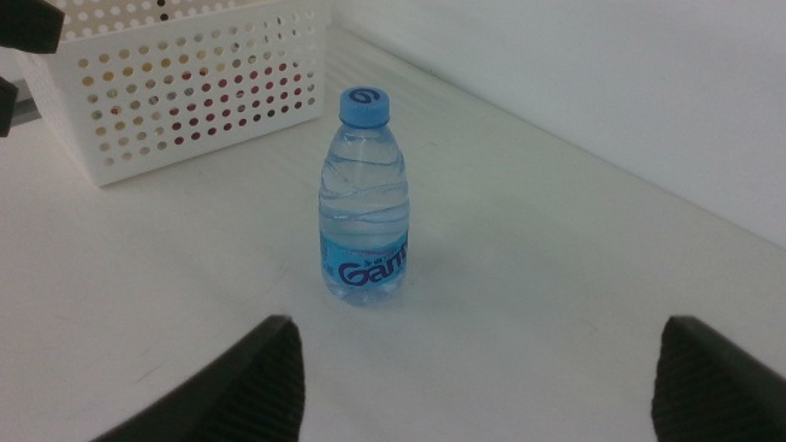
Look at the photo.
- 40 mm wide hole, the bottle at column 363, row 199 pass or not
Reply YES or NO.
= NO
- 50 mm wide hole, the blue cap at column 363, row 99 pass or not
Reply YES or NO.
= YES
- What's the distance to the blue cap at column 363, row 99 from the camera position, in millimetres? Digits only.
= 407
